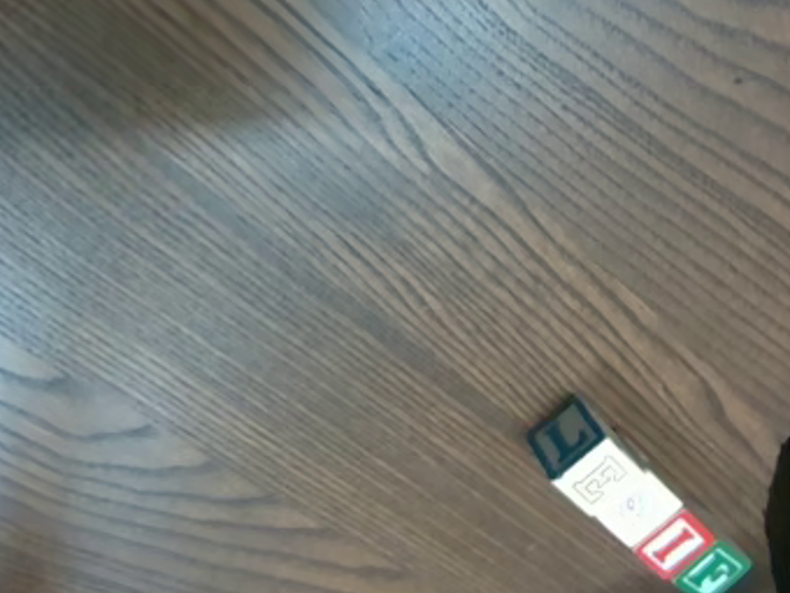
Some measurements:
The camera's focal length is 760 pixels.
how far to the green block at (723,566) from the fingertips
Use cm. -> Looks like 32.5 cm.
